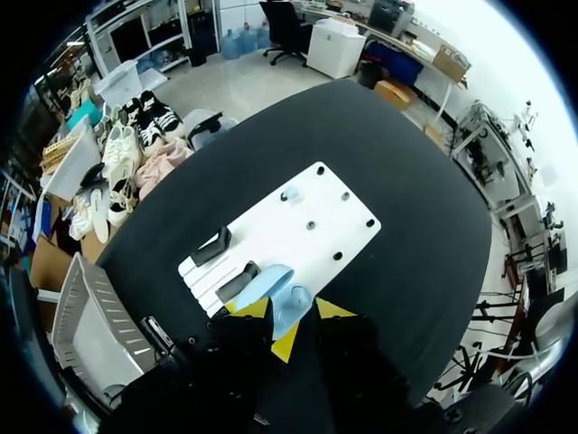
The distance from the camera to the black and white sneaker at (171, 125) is 565 millimeters.
